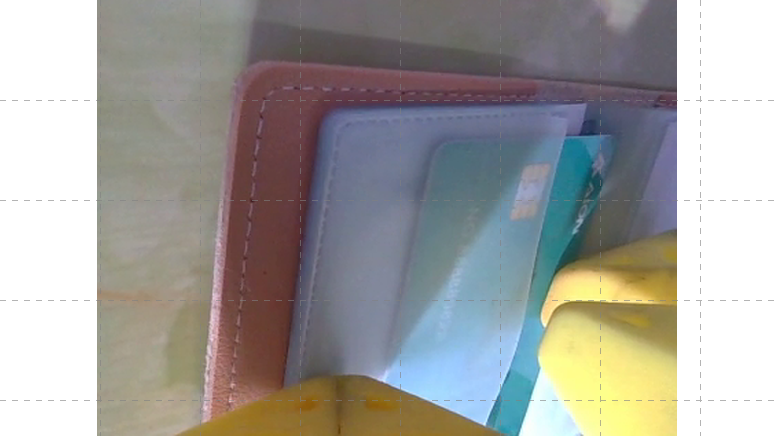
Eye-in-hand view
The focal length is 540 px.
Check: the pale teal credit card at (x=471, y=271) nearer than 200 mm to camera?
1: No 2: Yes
2
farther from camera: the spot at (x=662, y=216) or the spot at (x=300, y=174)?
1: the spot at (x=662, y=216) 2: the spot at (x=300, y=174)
1
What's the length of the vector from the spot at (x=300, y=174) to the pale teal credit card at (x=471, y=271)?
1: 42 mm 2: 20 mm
1
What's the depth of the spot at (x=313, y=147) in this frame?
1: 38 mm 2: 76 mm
2
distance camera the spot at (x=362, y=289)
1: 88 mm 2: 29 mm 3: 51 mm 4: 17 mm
1
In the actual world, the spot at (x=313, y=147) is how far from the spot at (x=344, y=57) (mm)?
14 mm
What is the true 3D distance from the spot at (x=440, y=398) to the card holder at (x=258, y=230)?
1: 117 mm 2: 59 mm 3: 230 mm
2
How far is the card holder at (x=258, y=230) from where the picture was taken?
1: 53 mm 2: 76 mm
2
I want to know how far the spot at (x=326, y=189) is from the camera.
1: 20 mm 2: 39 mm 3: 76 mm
3
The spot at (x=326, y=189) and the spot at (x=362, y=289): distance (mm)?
20 mm
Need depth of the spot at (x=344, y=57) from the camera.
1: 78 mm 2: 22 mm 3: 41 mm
1
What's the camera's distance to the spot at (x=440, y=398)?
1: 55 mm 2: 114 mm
2
